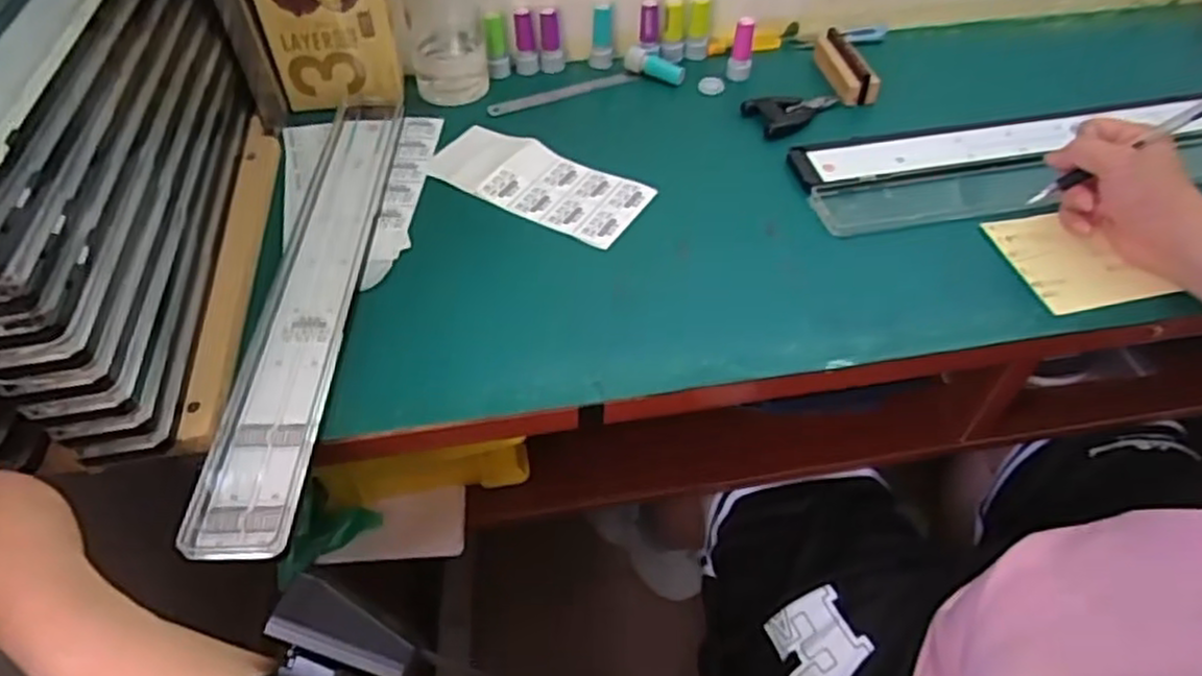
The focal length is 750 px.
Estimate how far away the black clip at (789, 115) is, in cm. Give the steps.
Edge pixels: (740, 105), (838, 104)
Actual size ~ 9.2 cm
Apparent size = sqrt((838 - 740)**2 + (105 - 104)**2) = 98 px
Distance from the camera = focal length * actual size / apparent size = 750 * 9.2 / 98 = 70.4 cm
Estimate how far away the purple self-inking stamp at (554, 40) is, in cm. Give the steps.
Edge pixels: (548, 7), (554, 73)
Actual size ~ 6.7 cm
Apparent size = sqrt((554 - 548)**2 + (73 - 7)**2) = 66 px
Distance from the camera = focal length * actual size / apparent size = 750 * 6.7 / 66 = 76.1 cm
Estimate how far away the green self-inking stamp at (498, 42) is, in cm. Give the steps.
Edge pixels: (493, 12), (501, 79)
Actual size ~ 6.7 cm
Apparent size = sqrt((501 - 493)**2 + (79 - 12)**2) = 67 px
Distance from the camera = focal length * actual size / apparent size = 750 * 6.7 / 67 = 75.0 cm
